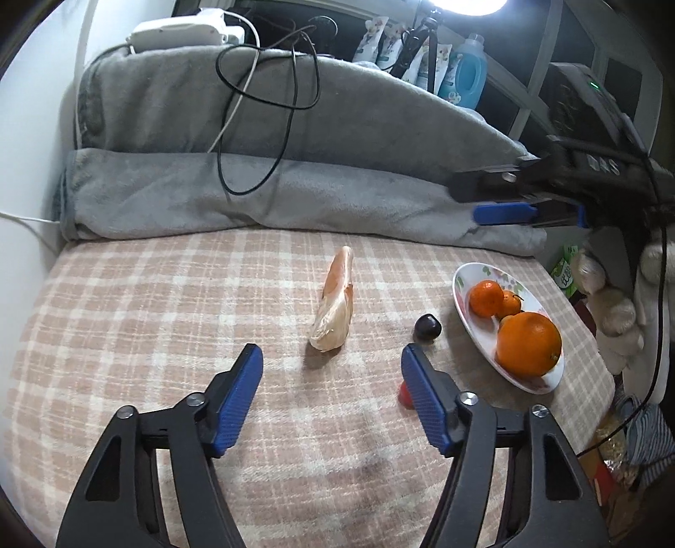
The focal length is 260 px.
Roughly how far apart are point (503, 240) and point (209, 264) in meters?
0.46

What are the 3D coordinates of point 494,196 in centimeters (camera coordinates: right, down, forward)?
(8.7, -4.5, 11.5)

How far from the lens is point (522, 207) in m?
0.16

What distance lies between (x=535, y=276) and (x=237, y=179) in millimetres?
538

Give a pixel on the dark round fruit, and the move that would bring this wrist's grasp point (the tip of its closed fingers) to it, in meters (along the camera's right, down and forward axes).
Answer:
[427,328], offset (0.084, 0.007, 0.085)

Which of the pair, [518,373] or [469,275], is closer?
[518,373]

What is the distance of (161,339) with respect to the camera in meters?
0.16

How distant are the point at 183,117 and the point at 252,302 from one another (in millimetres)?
221

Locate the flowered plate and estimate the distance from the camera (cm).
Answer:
(463, 291), 25.5 cm

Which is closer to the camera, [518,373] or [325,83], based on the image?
[518,373]

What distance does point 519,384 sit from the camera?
16.5 centimetres

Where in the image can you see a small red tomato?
(404, 392)

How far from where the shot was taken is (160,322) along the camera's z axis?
0.546 feet

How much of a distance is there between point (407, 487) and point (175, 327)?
0.653 ft

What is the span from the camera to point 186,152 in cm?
23.9

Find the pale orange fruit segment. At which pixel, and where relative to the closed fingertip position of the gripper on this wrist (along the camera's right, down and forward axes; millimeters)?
[333,304], offset (1, -18, 47)

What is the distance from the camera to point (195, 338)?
16.8 cm

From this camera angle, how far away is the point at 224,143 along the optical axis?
24.9cm

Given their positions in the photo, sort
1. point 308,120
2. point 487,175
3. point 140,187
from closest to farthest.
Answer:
point 487,175 → point 140,187 → point 308,120

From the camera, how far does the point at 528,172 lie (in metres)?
0.09

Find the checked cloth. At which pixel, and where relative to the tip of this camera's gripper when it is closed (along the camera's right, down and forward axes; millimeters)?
[127,337], offset (-154, 9, 16)

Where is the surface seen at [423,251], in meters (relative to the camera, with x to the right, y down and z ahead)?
(0.123, -0.039, 0.336)
